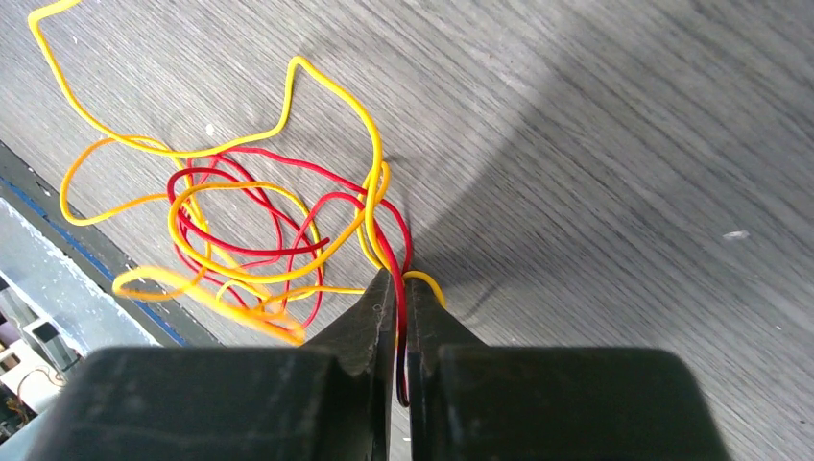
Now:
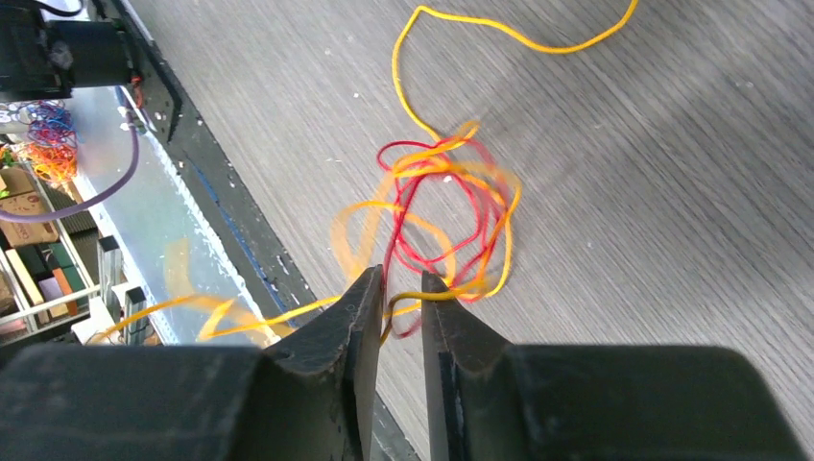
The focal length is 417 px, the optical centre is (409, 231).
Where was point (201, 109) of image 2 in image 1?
out of view
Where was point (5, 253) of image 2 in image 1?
out of view
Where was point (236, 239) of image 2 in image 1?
[82, 255]
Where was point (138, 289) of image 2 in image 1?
[47, 325]
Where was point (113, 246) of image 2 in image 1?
[4, 286]
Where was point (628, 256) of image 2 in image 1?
[428, 185]
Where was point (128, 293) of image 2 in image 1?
[34, 332]
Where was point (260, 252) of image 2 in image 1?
[111, 263]
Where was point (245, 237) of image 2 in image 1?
[90, 251]
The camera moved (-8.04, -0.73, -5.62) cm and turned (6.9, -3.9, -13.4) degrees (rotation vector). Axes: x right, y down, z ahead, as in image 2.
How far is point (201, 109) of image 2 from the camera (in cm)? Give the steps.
Match in image 1: out of view, so can't triangulate
Depth ≈ 39.7 cm
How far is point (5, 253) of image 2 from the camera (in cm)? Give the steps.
Match in image 1: out of view, so can't triangulate
Depth ≈ 309.4 cm
